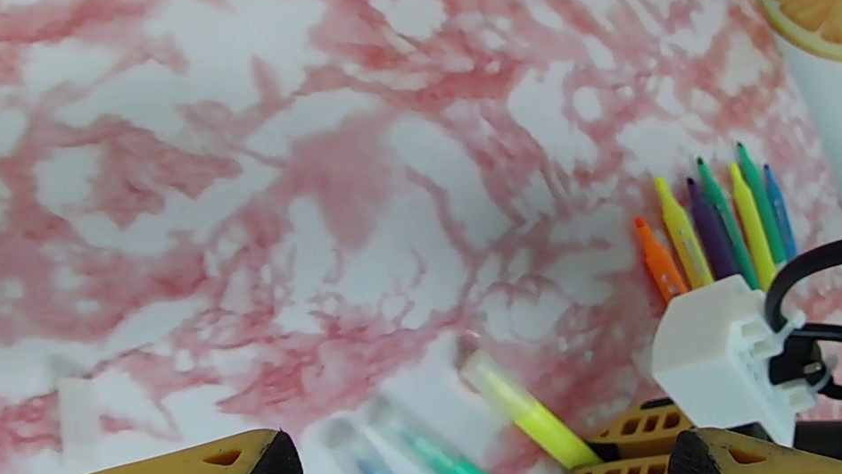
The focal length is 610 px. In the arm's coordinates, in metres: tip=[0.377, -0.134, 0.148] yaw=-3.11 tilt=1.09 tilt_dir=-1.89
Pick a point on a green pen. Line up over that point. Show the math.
Green pen: at (408, 435)
Going straight down, the gripper lands at: (241, 447)
Gap right in the picture: about 0.071 m
Gap up in the picture: about 0.012 m
Picture right, in the arm's axes = (cos(yaw), sin(yaw)) = (cos(-3.11), sin(-3.11)) = (-1.000, -0.032)
Picture up, in the arm's axes = (-sin(yaw), cos(yaw)) = (0.032, -1.000)
Move = gap right * picture right + gap up * picture up = 0.071 * (-1.000, -0.032) + 0.012 * (0.032, -1.000) = (-0.071, -0.014) m
Goal = tip + move = (0.377, -0.134) + (-0.071, -0.014) = (0.306, -0.148) m
Distance to move = sqrt((-0.071)^2 + (-0.014)^2) = 0.072 m
Lined up to begin with (within 0.02 m)? 0.072 >= 0.02, so no
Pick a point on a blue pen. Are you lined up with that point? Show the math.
Blue pen: at (367, 469)
Going straight down, the gripper lands at: (241, 447)
Gap right in the picture: about 0.052 m
Gap up in the picture: about -0.005 m
Picture right, in the arm's axes = (cos(yaw), sin(yaw)) = (cos(-3.11), sin(-3.11)) = (-1.000, -0.032)
Picture up, in the arm's axes = (-sin(yaw), cos(yaw)) = (0.032, -1.000)
Move = gap right * picture right + gap up * picture up = 0.052 * (-1.000, -0.032) + (-0.005) * (0.032, -1.000) = (-0.052, 0.003) m
Goal = tip + move = (0.377, -0.134) + (-0.052, 0.003) = (0.325, -0.131) m
Distance to move = sqrt((-0.052)^2 + 0.003^2) = 0.052 m
Lined up (within 0.02 m)? 0.052 >= 0.02, so no
